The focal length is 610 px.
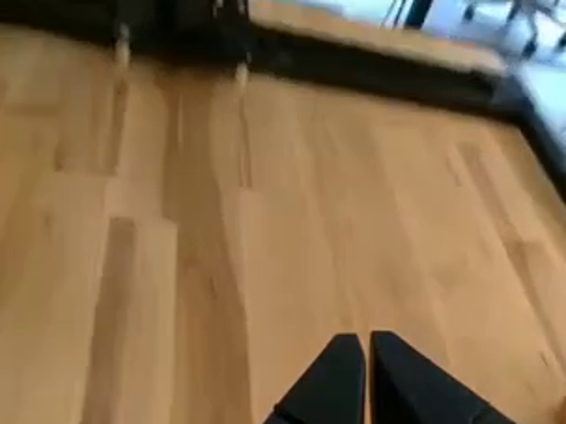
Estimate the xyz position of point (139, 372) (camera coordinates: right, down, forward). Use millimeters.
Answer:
(-78, 88, 326)

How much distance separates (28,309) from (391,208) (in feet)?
0.937

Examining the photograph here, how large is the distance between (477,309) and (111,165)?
286mm

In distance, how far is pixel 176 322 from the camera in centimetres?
35.8

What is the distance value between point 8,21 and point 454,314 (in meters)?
0.448

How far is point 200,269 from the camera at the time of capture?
1.289 feet

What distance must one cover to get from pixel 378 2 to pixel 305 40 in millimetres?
2691

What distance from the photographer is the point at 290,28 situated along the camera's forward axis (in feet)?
2.141

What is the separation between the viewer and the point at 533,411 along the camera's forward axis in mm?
376

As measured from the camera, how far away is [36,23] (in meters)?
0.549

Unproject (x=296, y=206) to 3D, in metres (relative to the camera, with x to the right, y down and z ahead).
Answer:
(0.011, -0.004, 0.465)

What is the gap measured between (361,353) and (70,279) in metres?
0.302

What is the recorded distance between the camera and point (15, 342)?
12.63 inches

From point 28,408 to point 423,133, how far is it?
438mm

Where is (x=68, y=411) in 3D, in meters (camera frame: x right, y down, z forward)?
(-0.107, 0.100, 0.300)

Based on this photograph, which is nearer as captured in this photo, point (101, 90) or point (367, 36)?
point (101, 90)

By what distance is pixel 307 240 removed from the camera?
441 mm

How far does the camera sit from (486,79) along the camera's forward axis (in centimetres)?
69.9

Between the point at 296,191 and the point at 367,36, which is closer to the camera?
the point at 296,191

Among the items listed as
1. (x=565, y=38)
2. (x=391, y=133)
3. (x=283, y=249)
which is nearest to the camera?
(x=283, y=249)

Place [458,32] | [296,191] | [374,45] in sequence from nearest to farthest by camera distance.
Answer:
[296,191], [374,45], [458,32]

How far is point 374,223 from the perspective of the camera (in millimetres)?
476

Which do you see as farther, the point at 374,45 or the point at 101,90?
the point at 374,45
